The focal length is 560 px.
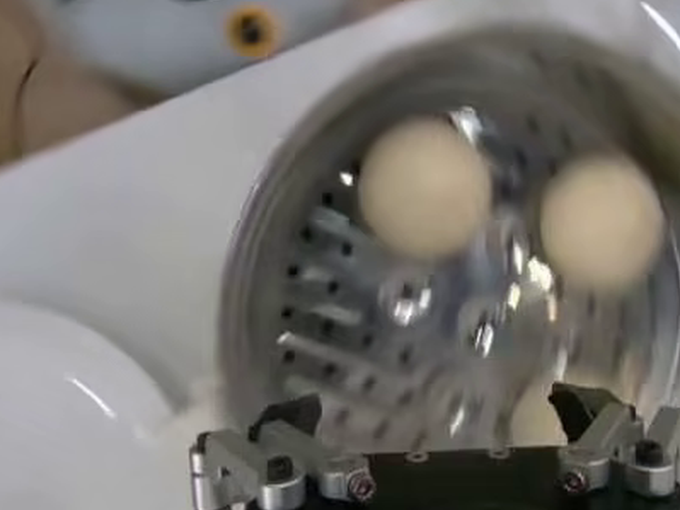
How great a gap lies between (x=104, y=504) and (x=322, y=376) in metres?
0.241

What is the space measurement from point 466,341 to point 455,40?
0.172 metres

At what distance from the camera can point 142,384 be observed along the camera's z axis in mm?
440

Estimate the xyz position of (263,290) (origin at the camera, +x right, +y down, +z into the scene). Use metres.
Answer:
(-0.042, 0.020, 0.324)

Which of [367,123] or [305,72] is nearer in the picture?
[367,123]

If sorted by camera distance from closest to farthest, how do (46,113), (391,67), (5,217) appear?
1. (391,67)
2. (5,217)
3. (46,113)

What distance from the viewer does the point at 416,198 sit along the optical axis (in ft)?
0.963

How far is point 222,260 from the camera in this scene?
1.536 feet

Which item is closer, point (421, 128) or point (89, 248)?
point (421, 128)

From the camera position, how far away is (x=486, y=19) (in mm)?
490

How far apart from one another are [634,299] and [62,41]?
0.935m

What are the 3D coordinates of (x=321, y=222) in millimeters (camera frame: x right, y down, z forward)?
(-10, -19, 330)

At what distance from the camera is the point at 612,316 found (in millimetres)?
348

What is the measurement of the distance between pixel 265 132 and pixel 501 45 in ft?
0.761

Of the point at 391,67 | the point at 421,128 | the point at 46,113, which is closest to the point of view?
the point at 391,67

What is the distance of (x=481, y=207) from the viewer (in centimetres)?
30.6

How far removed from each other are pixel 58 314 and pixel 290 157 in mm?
270

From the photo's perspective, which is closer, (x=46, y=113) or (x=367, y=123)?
(x=367, y=123)

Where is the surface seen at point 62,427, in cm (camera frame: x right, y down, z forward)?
(-20.8, 13.0, 44.7)

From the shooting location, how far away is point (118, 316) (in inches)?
18.02

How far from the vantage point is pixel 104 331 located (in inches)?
17.94

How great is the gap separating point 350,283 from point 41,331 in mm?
249

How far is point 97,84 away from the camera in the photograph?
3.778ft
